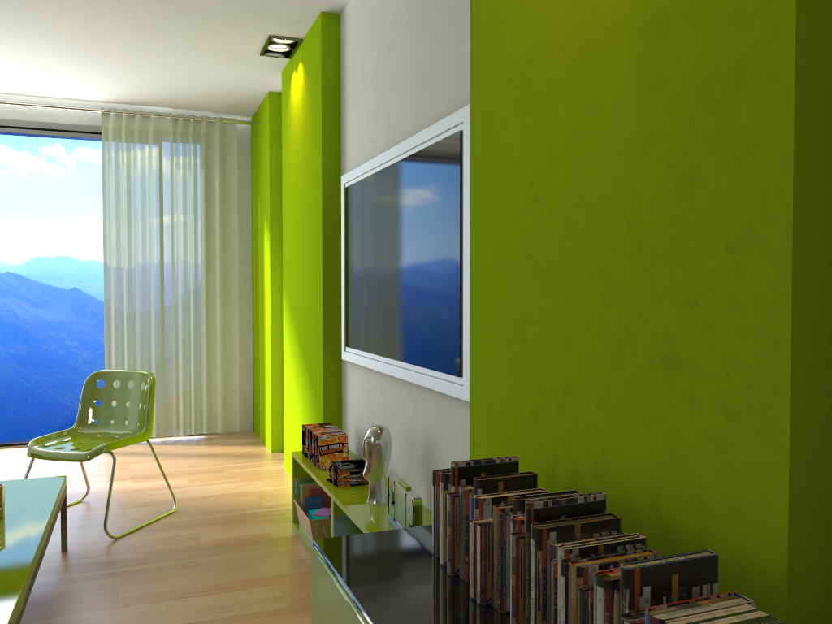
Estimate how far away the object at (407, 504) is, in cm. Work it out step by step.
Edges: (402, 479), (402, 528)
Actual span ≈ 16.5 cm
Span in the image = 528 - 479 = 49 px
Focal length ≈ 720 px
Distance from the camera = focal length × actual span / span in the image = 720 × 16.5 / 49 = 242.4 cm
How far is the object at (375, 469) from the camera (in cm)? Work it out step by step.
Edges: (378, 424), (372, 504)
Actual span ≈ 30.7 cm
Span in the image = √((378 - 372)² + (504 - 424)²) = 80 px
Distance from the camera = focal length × actual span / span in the image = 720 × 30.7 / 80 = 276.3 cm
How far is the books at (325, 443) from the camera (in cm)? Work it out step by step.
Edges: (325, 423), (325, 469)
Actual span ≈ 22.5 cm
Span in the image = 469 - 423 = 46 px
Distance from the camera = focal length × actual span / span in the image = 720 × 22.5 / 46 = 352.2 cm
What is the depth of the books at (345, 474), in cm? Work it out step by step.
Edges: (327, 480), (366, 480)
Actual span ≈ 16.5 cm
Span in the image = 366 - 327 = 39 px
Distance from the camera = focal length × actual span / span in the image = 720 × 16.5 / 39 = 304.6 cm
